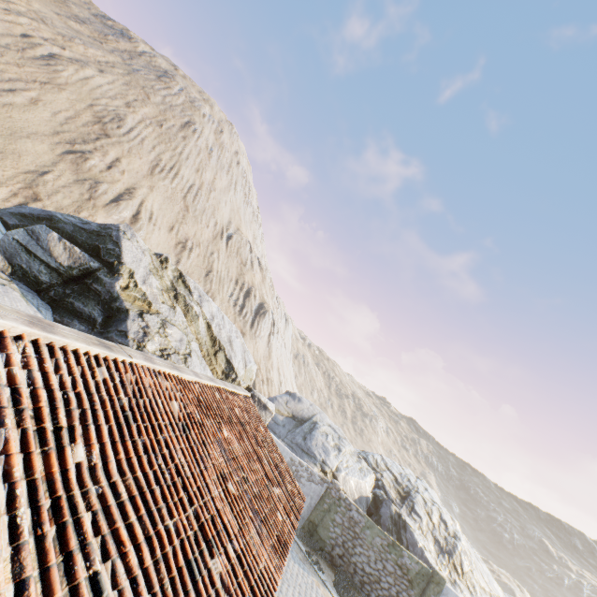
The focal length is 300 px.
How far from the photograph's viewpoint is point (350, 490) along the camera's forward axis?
19.1 metres

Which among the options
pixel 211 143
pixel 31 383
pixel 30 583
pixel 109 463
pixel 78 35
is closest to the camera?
pixel 30 583

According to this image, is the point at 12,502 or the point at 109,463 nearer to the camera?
the point at 12,502

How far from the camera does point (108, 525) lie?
2857 mm

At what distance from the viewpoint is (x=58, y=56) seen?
36.6 metres

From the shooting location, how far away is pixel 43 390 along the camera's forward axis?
122 inches

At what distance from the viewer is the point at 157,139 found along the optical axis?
4542cm

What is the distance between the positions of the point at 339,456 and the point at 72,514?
2051cm

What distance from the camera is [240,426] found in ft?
28.1

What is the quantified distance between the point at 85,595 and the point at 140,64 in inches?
2962

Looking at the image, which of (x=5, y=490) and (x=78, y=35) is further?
(x=78, y=35)

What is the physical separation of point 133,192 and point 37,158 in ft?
29.5

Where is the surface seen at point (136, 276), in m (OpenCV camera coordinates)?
(-8.20, -1.11, 15.06)

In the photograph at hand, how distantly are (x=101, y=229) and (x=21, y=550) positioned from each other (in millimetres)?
17282

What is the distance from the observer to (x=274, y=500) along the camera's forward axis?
7465mm

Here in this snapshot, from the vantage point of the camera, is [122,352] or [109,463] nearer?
[109,463]

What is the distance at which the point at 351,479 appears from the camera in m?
19.3

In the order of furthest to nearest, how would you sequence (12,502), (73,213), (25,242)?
(73,213), (25,242), (12,502)

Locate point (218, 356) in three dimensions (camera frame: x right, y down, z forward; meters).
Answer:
(-4.90, 3.55, 18.21)

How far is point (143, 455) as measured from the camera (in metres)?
3.85

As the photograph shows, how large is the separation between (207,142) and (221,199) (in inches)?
479

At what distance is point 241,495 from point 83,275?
1350 centimetres

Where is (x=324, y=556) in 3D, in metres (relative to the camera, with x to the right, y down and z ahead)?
(1.33, 13.61, 15.82)
